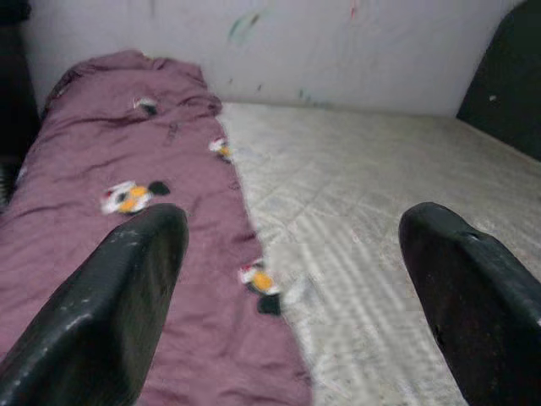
| shallower of the spot at pixel (224, 211) and the spot at pixel (503, 210) | The spot at pixel (224, 211) |
| shallower of the spot at pixel (501, 318) and the spot at pixel (90, 140) | The spot at pixel (501, 318) |
| shallower of the spot at pixel (336, 154) and the spot at pixel (375, 350) | The spot at pixel (375, 350) |
| depth of the spot at pixel (51, 144) | 811 millimetres |
| dist the spot at pixel (90, 140) to the spot at pixel (51, 144) | 83 millimetres |
